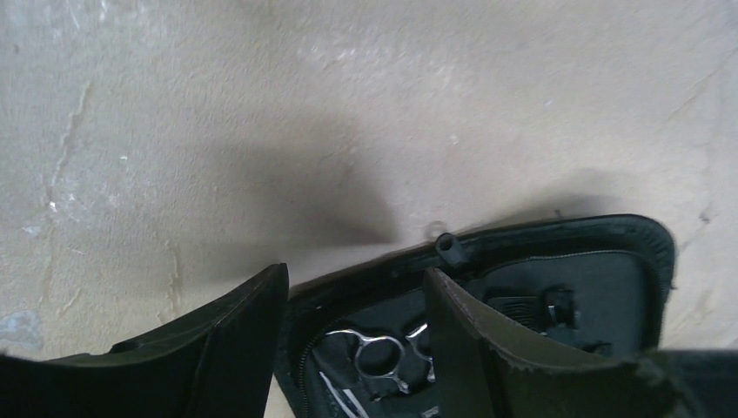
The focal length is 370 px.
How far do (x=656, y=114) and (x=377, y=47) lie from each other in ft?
0.469

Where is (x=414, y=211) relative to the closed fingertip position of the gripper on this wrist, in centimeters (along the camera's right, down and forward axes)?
(2.5, -2.5, 1.3)

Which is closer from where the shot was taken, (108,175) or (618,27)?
(108,175)

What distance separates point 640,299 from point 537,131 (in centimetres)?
10.0

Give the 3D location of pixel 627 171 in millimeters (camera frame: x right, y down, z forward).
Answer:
(128, -20, 187)

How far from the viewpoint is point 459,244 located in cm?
16.7

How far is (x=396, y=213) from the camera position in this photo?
158mm

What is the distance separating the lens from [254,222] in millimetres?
142

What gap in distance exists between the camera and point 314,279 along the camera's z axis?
0.160m

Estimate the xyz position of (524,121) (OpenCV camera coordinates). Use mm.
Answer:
(63, -39, 158)

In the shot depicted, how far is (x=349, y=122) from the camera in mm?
137

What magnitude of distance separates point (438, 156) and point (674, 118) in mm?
127

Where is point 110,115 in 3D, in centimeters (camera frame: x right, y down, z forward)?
(-8.2, -3.0, 11.5)

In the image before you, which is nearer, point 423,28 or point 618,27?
point 423,28

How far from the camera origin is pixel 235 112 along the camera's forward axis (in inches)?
4.92

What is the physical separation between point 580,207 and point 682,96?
0.230ft

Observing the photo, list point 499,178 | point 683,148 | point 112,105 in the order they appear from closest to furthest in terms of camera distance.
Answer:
point 112,105, point 499,178, point 683,148

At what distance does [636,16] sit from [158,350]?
0.201 meters

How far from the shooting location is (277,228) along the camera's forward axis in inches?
5.74

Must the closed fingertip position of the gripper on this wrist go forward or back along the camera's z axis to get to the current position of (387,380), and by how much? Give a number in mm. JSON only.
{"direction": "forward", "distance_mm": 37}

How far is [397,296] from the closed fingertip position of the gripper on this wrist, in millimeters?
28

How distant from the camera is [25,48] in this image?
10.3 centimetres

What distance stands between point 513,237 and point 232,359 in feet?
0.417

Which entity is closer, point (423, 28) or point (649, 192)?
point (423, 28)

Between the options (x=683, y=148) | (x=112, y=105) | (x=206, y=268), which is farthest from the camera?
(x=683, y=148)

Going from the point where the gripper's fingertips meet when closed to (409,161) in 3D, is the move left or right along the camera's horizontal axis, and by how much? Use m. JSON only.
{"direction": "right", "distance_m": 0.022}

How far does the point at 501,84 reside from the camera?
5.83 inches
